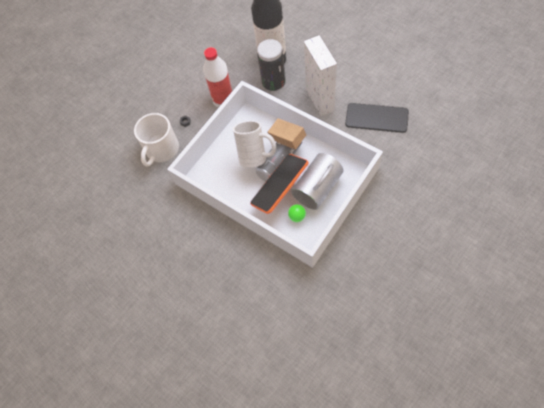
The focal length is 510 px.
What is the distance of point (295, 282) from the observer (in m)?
1.121

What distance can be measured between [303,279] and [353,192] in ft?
0.724

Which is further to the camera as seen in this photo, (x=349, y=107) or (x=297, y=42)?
(x=297, y=42)

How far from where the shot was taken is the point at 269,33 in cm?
126.0

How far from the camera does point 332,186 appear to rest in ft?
3.831

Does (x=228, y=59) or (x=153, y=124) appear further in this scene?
(x=228, y=59)

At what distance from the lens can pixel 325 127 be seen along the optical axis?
47.41 inches

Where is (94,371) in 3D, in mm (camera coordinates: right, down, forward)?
(-375, 356, 1074)

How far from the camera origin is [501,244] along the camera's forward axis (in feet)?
3.672

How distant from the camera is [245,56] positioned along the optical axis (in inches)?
55.61

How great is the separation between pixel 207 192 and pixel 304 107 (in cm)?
36.5

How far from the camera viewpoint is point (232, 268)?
1148 mm

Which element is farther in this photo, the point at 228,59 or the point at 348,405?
the point at 228,59

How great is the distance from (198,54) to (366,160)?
57.8 centimetres

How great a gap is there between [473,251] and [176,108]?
82.1 cm

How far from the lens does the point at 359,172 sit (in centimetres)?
122.2

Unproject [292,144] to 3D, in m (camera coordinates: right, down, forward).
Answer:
(0.048, -0.137, 1.178)
